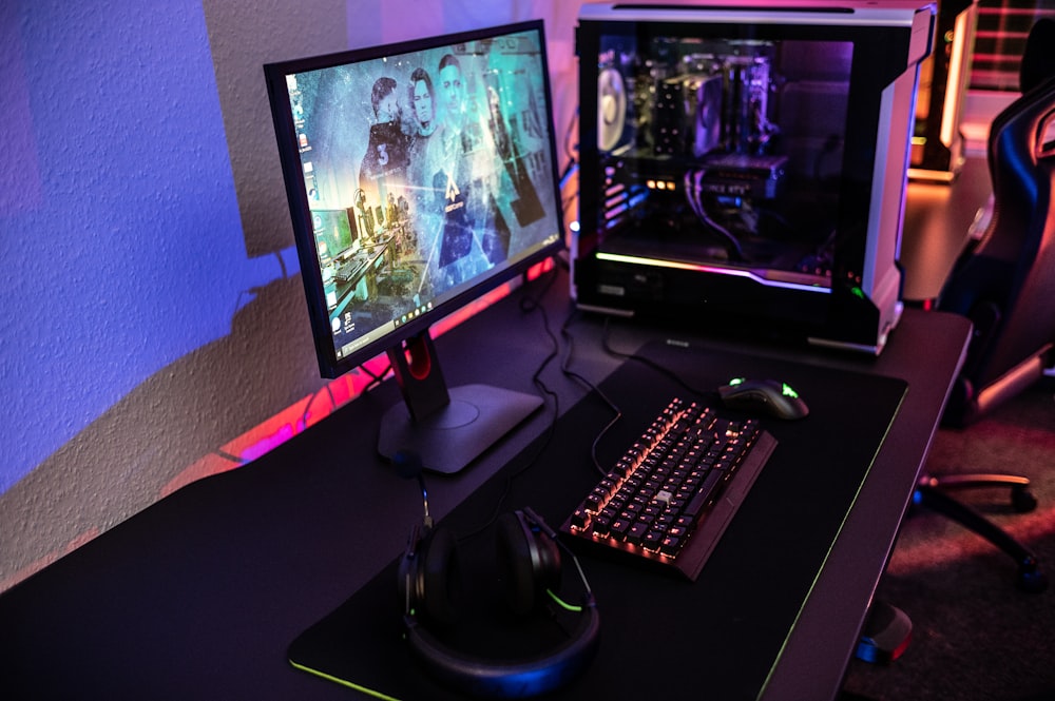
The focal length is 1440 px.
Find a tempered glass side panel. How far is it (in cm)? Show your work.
Position in the image: (731, 145)
Edges: (582, 142), (874, 149)
Size in the image = √((874 − 582)² + (149 − 142)²) = 292 px
Real size ≈ 41.4 cm
Depth = focal length × real size / size in the image = 1440 × 41.4 / 292 = 204.2 cm
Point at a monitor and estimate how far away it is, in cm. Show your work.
Position in the image: (419, 211)
Edges: (419, 40), (425, 467)
Size in the image = √((425 − 419)² + (467 − 40)²) = 427 px
Real size ≈ 49.5 cm
Depth = focal length × real size / size in the image = 1440 × 49.5 / 427 = 166.9 cm
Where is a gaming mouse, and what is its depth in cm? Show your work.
Position in the image: (764, 397)
Edges: (718, 389), (808, 407)
Size in the image = √((808 − 718)² + (407 − 389)²) = 92 px
Real size ≈ 11.2 cm
Depth = focal length × real size / size in the image = 1440 × 11.2 / 92 = 175.3 cm
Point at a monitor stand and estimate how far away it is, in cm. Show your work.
Position in the image: (445, 411)
Edges: (399, 403), (513, 428)
Size in the image = √((513 − 399)² + (428 − 403)²) = 117 px
Real size ≈ 14.2 cm
Depth = focal length × real size / size in the image = 1440 × 14.2 / 117 = 174.8 cm
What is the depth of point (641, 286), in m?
2.039
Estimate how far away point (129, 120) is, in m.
1.572
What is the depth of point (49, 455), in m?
1.550
